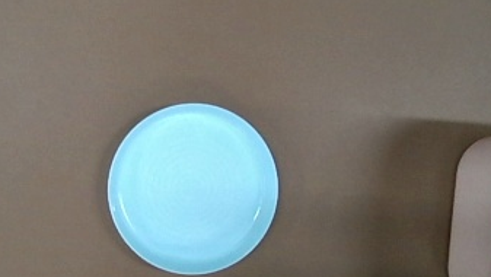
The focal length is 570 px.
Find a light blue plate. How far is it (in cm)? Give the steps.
Pixel: (193, 184)
Endpoints: (108, 188), (277, 188)
Span in the image = 277 - 108 = 169 px
Actual span ≈ 18.6 cm
Depth = focal length * actual span / span in the image = 570 * 18.6 / 169 = 62.7 cm
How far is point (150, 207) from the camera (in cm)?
62.0
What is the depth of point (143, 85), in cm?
62.7
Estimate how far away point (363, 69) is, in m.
0.650
